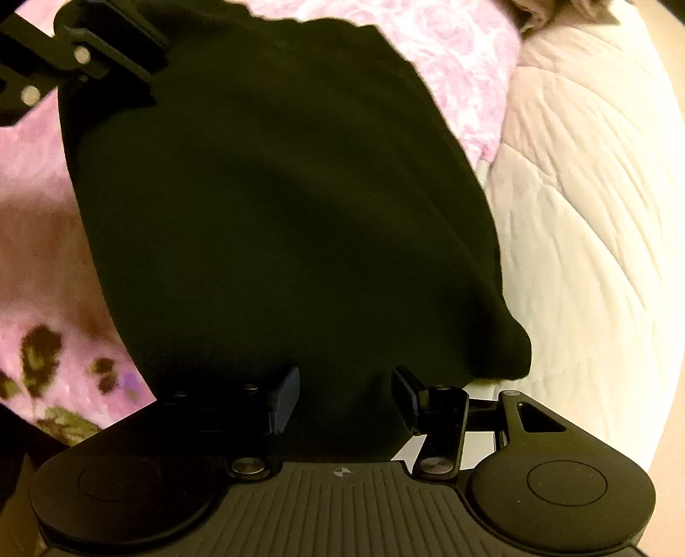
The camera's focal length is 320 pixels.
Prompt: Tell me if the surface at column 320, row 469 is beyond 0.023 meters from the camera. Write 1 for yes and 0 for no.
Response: 1

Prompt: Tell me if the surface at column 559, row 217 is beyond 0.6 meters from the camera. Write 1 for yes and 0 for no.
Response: 0

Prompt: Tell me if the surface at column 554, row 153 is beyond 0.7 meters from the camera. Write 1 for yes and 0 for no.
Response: 0

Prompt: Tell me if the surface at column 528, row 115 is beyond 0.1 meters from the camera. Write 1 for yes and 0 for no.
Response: 1

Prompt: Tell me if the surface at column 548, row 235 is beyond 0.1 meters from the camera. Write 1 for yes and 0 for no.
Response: 1

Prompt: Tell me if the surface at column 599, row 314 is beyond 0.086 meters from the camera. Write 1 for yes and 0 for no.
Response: 1

